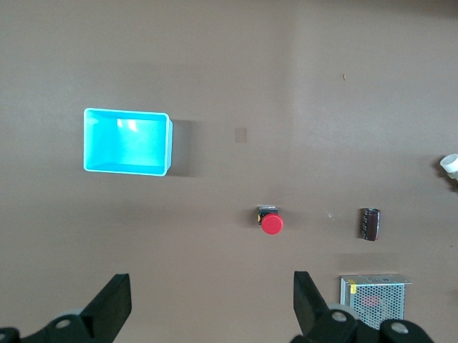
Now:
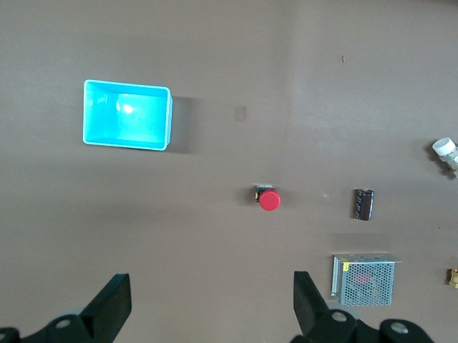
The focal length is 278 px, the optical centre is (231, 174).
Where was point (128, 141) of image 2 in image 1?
[129, 166]
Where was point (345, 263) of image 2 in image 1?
[352, 285]
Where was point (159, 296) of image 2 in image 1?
[164, 320]
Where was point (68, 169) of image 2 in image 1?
[71, 195]
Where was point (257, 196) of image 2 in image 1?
[260, 218]
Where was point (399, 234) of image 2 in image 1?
[409, 253]
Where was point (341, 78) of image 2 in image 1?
[343, 96]
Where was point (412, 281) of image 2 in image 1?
[424, 302]
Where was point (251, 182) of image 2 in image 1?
[253, 203]
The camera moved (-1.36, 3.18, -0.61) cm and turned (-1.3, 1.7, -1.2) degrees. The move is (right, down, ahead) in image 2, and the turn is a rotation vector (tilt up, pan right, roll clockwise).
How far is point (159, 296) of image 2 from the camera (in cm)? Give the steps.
In image 1: (164, 320)
Lens distortion: small
Corrected for the turn = (164, 320) rotated by (1.3, -1.7, 1.2) degrees = (153, 312)
Parallax in y = 312 - 296 = 16 px
Pixels from centre = 312 - 174 = 138 px
Depth = (focal length × move down - pixels from centre × move ahead) / parallax = (278 × 3.18 - 138 × (-0.61)) / 16 = (884.04 - (-84.18)) / 16 = 968.22 / 16 = 60.5 cm
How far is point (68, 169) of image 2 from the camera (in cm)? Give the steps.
In image 1: (71, 195)
Lens distortion: small
Corrected for the turn = (71, 195) rotated by (1.3, -1.7, 1.2) degrees = (60, 185)
Parallax in y = 185 - 169 = 16 px
Pixels from centre = 185 - 174 = 11 px
Depth = (focal length × move down - pixels from centre × move ahead) / parallax = (278 × 3.18 - 11 × (-0.61)) / 16 = (884.04 - (-6.71)) / 16 = 890.75 / 16 = 55.7 cm
